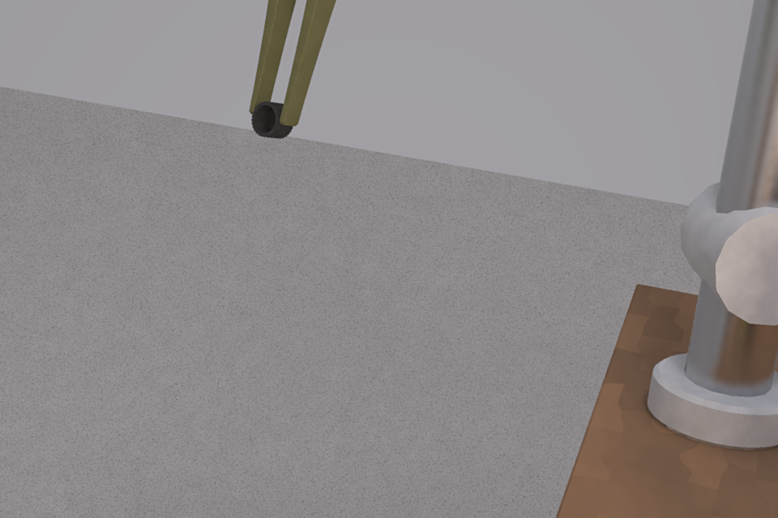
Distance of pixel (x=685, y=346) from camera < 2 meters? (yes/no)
yes
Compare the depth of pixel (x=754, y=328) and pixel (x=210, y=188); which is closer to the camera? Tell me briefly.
That would be pixel (x=754, y=328).
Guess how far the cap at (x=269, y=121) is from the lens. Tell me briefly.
1.07 meters or so.
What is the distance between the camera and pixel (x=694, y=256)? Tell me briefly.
Approximately 1.12 meters.
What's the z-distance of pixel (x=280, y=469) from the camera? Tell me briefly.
Somewhere near 2.86 meters.
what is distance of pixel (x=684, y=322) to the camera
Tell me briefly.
The depth is 1.38 meters.
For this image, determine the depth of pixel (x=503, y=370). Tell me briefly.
Pixel (x=503, y=370) sits about 3.48 meters away.
